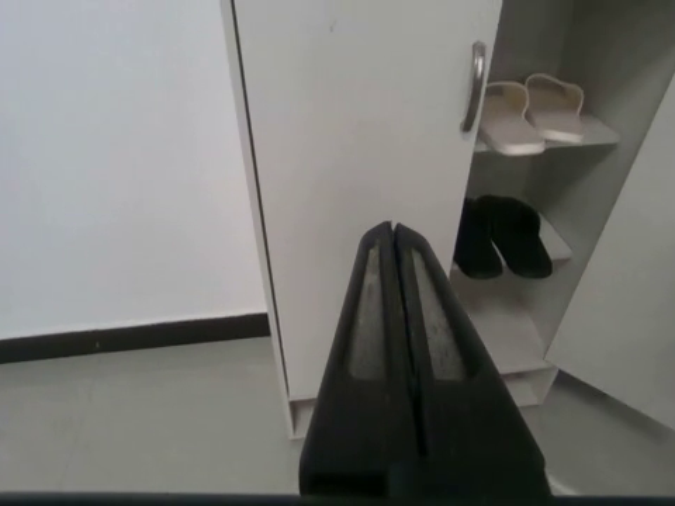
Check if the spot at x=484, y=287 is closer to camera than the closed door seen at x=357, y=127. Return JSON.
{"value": false}
